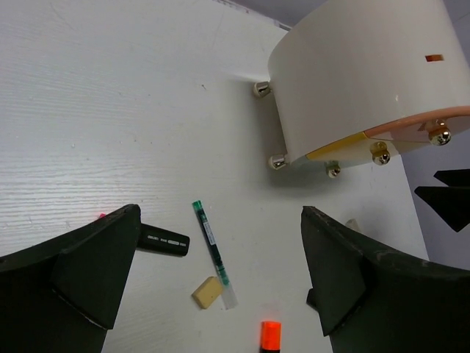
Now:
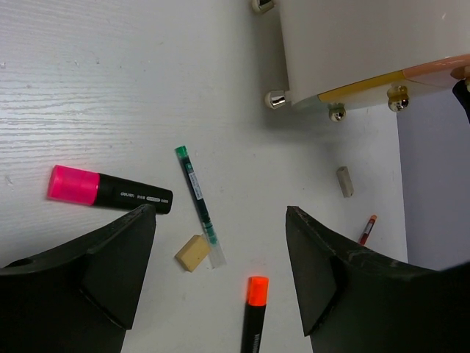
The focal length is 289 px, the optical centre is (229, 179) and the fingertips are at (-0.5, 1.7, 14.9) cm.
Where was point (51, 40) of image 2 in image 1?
[105, 128]
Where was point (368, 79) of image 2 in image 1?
[340, 139]
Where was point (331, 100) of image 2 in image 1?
[320, 158]
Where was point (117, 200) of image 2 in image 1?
[145, 242]
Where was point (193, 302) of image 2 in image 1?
[208, 340]
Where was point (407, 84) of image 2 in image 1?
[383, 141]
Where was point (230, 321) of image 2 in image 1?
out of view
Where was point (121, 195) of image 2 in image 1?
[148, 238]
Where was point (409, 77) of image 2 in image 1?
[372, 136]
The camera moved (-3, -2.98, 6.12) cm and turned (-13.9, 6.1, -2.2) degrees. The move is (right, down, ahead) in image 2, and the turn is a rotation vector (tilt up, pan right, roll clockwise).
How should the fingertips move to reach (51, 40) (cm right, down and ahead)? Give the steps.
In image 1: (105, 128)
Lens distortion: small
Without the rotation = (105, 128) rotated by (13.9, -6.1, 2.2) degrees = (58, 39)
Disparity in x = 58 - 51 = 7 px, too small to triangulate
Depth by eye ≈ 22.8 cm
Right of the camera ≈ -14.2 cm
Down from the camera ≈ -11.1 cm
Offset = (right, down, depth) - fingertips = (-14.2, -11.1, 22.8) - (-0.5, 1.7, 14.9) = (-13.7, -12.8, 7.9) cm
Would the fingertips close on that exact spot? no
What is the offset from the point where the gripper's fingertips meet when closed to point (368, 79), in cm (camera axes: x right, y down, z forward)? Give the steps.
In image 1: (340, 139)
Lens distortion: small
Without the rotation = (340, 139) rotated by (13.9, -6.1, 2.2) degrees = (314, 70)
Disparity in x = 314 - 368 = -54 px
Pixels from centre = 314 - 229 = 85 px
Depth = (focal length × move right - pixels from centre × move ahead) / disparity = (289 × (-3) - 85 × 6.12) / (-54) = (-867 - 520.2) / (-54) = -1387.2 / (-54) = 25.7 cm
Right of the camera = (x - centre x) × depth / focal length = (368 - 229) × 25.7 / 289 = 12.4 cm
Down from the camera = (y - centre y) × depth / focal length = (79 - 179) × 25.7 / 289 = -8.9 cm
Offset = (right, down, depth) - fingertips = (12.4, -8.9, 25.7) - (-0.5, 1.7, 14.9) = (12.9, -10.6, 10.8) cm
Would the fingertips close on that exact spot? no
